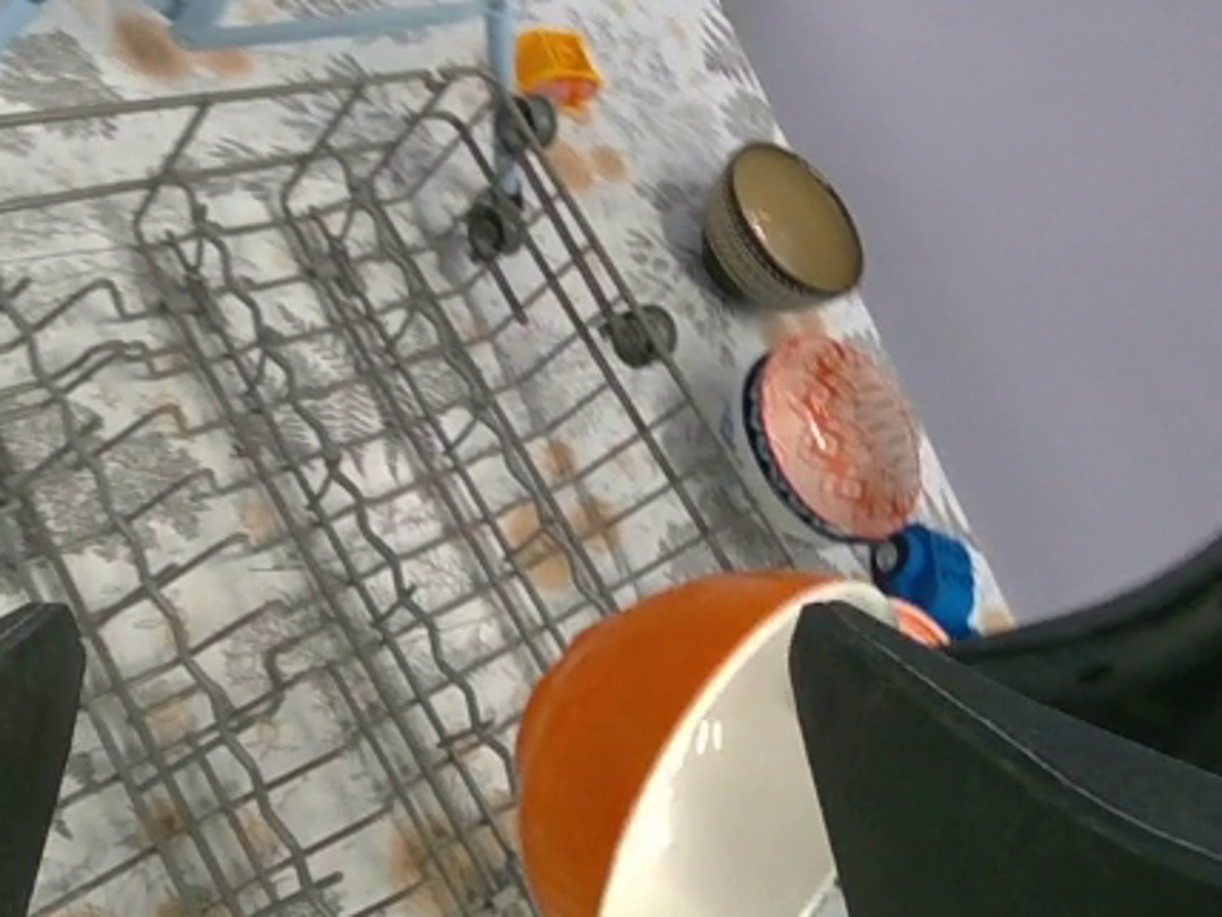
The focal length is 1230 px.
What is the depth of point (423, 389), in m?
0.610
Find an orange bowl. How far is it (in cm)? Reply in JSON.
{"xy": [678, 852], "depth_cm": 32.0}
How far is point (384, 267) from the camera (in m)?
0.632
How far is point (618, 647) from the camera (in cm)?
27.2
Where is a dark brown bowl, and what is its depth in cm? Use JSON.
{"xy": [786, 252], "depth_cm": 74.5}
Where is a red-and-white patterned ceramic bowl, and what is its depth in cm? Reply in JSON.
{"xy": [820, 429], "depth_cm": 68.5}
